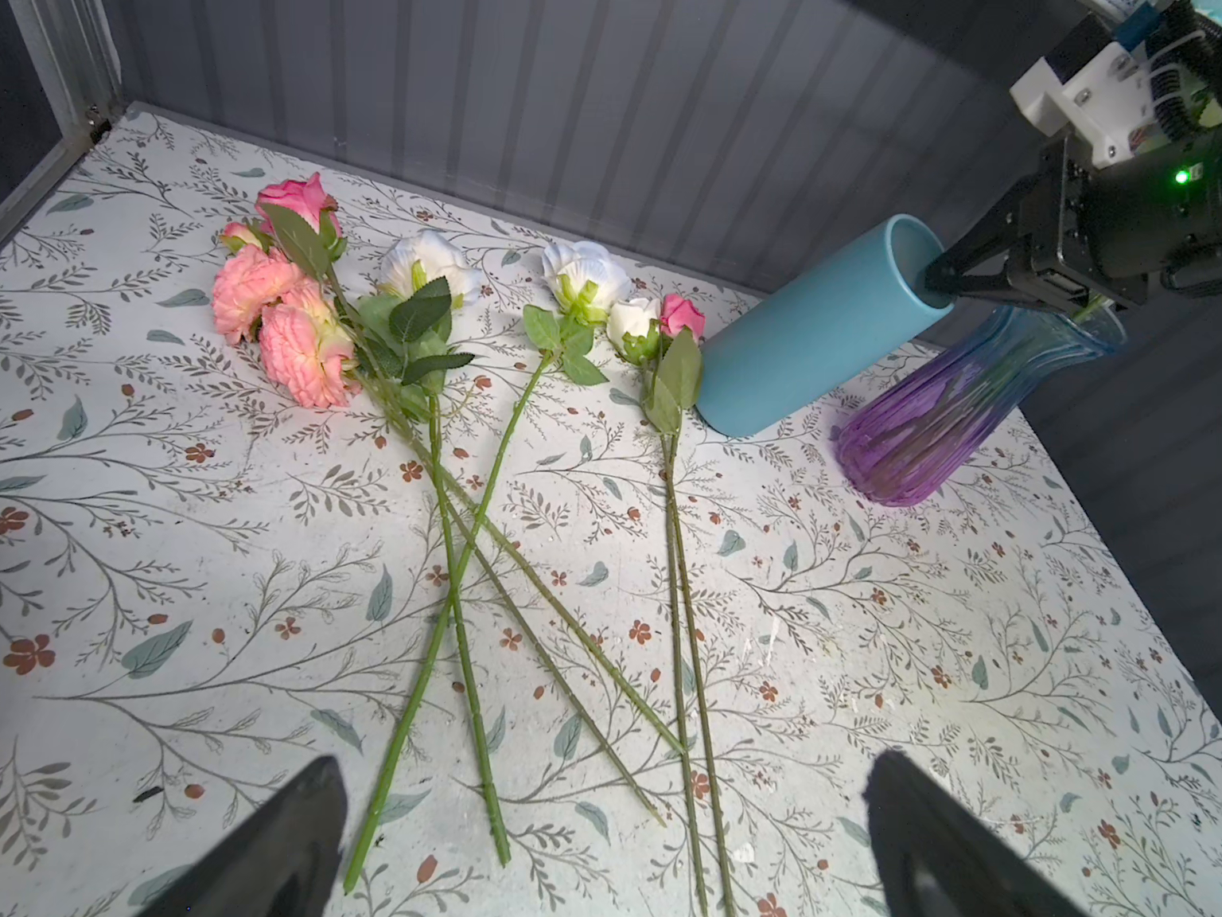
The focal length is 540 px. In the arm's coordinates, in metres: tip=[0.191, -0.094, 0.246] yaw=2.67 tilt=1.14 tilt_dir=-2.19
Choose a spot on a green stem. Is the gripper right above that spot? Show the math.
Green stem: at (443, 505)
Going straight down, the gripper lands at: (449, 874)
Error right in the image ≈ -0.039 m
Error up in the image ≈ 0.187 m
Image right, in the arm's axes = (cos(yaw), sin(yaw)) = (cos(2.67), sin(2.67)) = (-0.891, 0.454)
Image up, in the arm's axes = (-sin(yaw), cos(yaw)) = (-0.454, -0.891)
Move = error right × image right + error up × image up = -0.039 × (-0.891, 0.454) + 0.187 × (-0.454, -0.891) = (-0.050, -0.184) m
New position = tip + move = (0.191, -0.094) + (-0.050, -0.184) = (0.141, -0.278) m
Length of the move = √((-0.050)² + (-0.184)²) = 0.191 m
Lined up (within 0.02 m)? 0.191 ≥ 0.02, so no
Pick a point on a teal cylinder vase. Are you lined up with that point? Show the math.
Teal cylinder vase: at (857, 306)
Going straight down, the gripper lands at: (449, 874)
Error right in the image ≈ 0.218 m
Error up in the image ≈ 0.312 m
Image right, in the arm's axes = (cos(yaw), sin(yaw)) = (cos(2.67), sin(2.67)) = (-0.891, 0.454)
Image up, in the arm's axes = (-sin(yaw), cos(yaw)) = (-0.454, -0.891)
Move = error right × image right + error up × image up = 0.218 × (-0.891, 0.454) + 0.312 × (-0.454, -0.891) = (-0.336, -0.179) m
New position = tip + move = (0.191, -0.094) + (-0.336, -0.179) = (-0.145, -0.273) m
Length of the move = √((-0.336)² + (-0.179)²) = 0.381 m
Lined up (within 0.02 m)? 0.381 ≥ 0.02, so no
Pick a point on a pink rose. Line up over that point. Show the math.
Pink rose: at (252, 280)
Going straight down, the gripper lands at: (449, 874)
Error right in the image ≈ -0.189 m
Error up in the image ≈ 0.305 m
Image right, in the arm's axes = (cos(yaw), sin(yaw)) = (cos(2.67), sin(2.67)) = (-0.891, 0.454)
Image up, in the arm's axes = (-sin(yaw), cos(yaw)) = (-0.454, -0.891)
Move = error right × image right + error up × image up = -0.189 × (-0.891, 0.454) + 0.305 × (-0.454, -0.891) = (0.030, -0.358) m
New position = tip + move = (0.191, -0.094) + (0.030, -0.358) = (0.221, -0.452) m
Length of the move = √(0.030² + (-0.358)²) = 0.359 m
Already lined up (within 0.02 m)? 0.359 ≥ 0.02, so no
